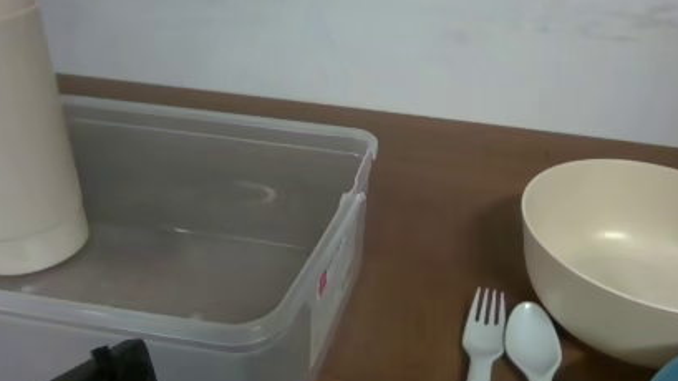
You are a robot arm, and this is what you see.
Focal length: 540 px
[request] After a pan to centre the fork seen at x=483, y=330 that stops halfway, on which side of centre does the fork seen at x=483, y=330 remain, right or left?
Options: right | left
[reply] right
[request] Scanning the photo from its left edge to its right, does the centre come after or before the container seen at x=211, y=272?
Options: after | before
[reply] after
[request] Seen from the wrist camera, if the gripper carried a box over to the fork seen at x=483, y=330, which way would the gripper move, right or left?
Options: left | right
[reply] right
